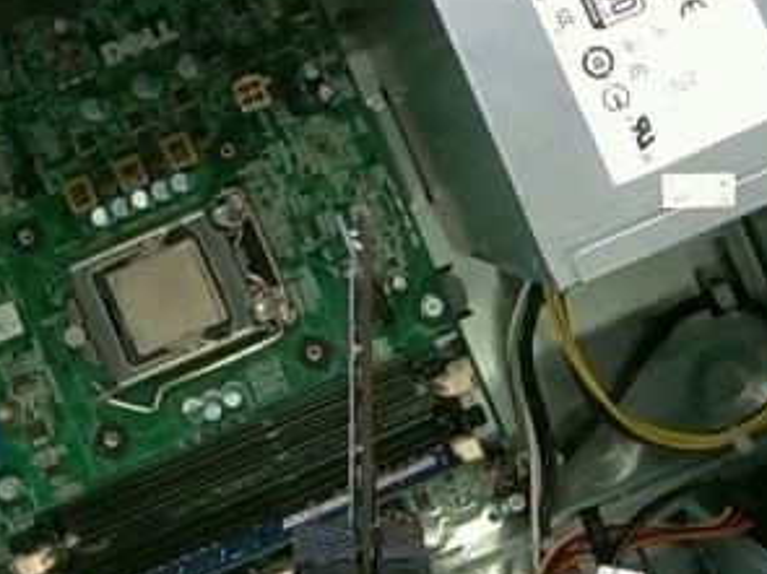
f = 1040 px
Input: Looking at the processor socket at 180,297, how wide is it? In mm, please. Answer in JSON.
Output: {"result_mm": 47}
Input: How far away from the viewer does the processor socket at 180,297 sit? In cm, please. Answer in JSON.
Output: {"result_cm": 34.7}
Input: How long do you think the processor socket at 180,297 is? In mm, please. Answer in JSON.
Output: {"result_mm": 68}
